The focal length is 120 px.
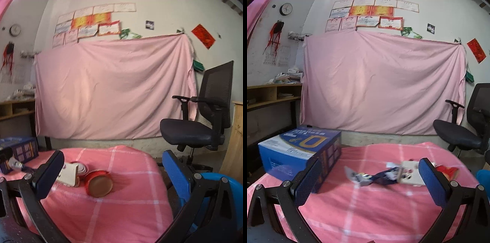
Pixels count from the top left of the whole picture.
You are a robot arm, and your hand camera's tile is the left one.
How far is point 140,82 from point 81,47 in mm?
799

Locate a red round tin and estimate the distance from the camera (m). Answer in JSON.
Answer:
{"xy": [99, 183], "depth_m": 0.184}

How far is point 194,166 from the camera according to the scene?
0.78 meters

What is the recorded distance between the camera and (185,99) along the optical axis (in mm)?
942

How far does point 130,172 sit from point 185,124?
680 mm

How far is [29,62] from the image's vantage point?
110.1 centimetres

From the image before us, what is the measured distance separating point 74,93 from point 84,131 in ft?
1.45

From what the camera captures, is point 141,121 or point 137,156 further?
point 141,121

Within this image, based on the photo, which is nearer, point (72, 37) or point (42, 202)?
point (42, 202)

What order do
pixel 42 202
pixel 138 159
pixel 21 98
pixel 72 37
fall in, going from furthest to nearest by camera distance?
pixel 72 37
pixel 21 98
pixel 138 159
pixel 42 202

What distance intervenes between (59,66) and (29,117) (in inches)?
34.42

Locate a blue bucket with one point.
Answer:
(242, 199)

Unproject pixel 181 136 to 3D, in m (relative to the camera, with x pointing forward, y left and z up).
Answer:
(0.560, -0.329, -0.081)

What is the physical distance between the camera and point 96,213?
144 mm

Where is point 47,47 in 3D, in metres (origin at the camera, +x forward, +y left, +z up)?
(1.107, 1.005, 1.040)

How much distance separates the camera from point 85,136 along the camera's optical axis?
126.4 centimetres

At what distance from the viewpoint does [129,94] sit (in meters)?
1.14

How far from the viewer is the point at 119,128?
1.21 m

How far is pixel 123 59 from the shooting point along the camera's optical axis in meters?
1.07
